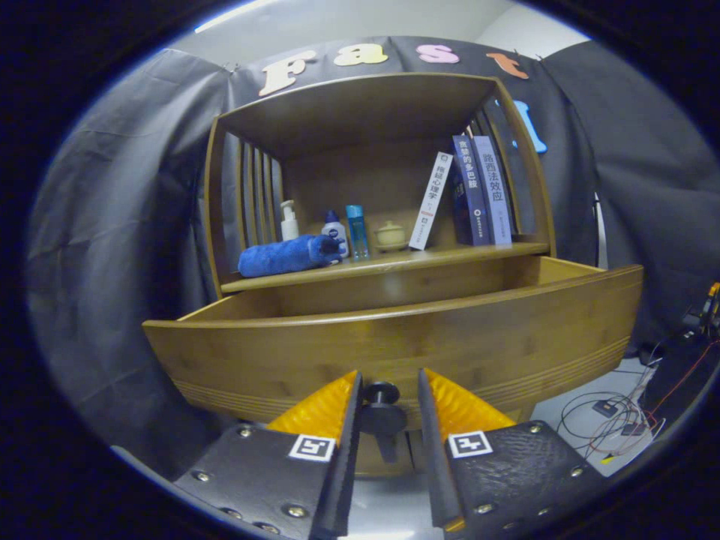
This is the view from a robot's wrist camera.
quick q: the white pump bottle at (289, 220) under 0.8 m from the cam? yes
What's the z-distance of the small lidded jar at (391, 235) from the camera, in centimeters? 56.7 cm
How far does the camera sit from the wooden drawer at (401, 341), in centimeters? 15.0 cm
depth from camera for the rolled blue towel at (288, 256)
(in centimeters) 39.6 cm
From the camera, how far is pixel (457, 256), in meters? 0.320 m
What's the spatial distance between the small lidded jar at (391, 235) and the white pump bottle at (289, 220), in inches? 10.1 in
